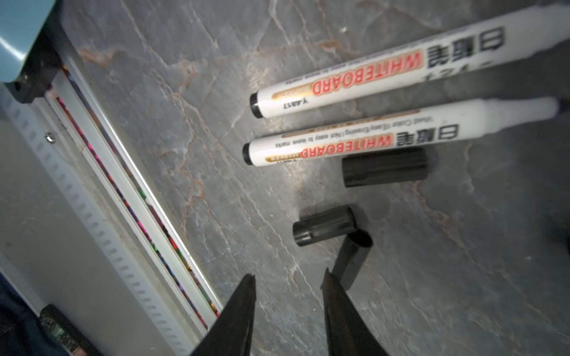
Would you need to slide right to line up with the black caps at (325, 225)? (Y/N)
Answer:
Y
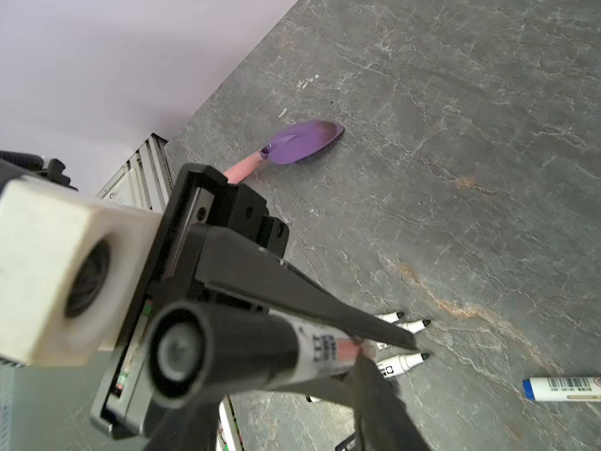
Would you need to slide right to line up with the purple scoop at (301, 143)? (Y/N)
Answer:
Y
